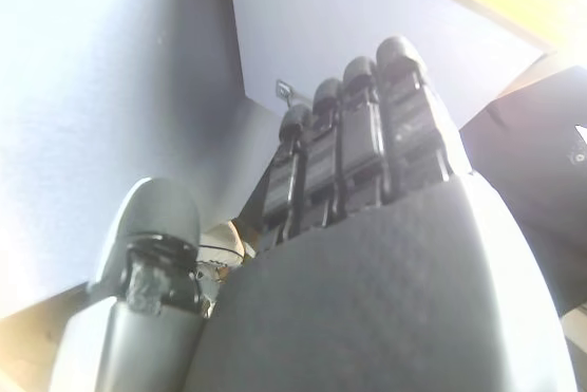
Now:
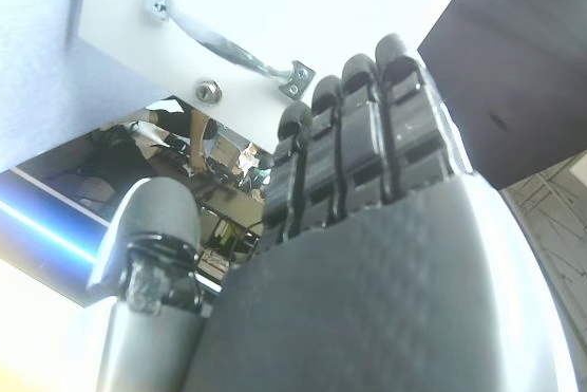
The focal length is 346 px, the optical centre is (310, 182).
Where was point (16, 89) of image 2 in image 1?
out of view
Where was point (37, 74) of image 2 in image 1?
[1, 239]
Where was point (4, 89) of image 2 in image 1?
out of view
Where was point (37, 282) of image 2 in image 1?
out of view
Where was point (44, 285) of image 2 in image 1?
out of view
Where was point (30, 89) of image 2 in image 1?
out of view
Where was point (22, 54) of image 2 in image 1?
out of view
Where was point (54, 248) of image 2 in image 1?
out of view
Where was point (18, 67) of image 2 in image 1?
out of view
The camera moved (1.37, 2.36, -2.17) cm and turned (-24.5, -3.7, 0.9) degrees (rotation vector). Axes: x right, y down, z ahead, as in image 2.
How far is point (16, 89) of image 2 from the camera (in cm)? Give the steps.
Match in image 1: out of view, so can't triangulate
Depth ≈ 28.1 cm
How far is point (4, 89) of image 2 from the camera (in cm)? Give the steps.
Match in image 1: out of view, so can't triangulate
Depth ≈ 27.1 cm
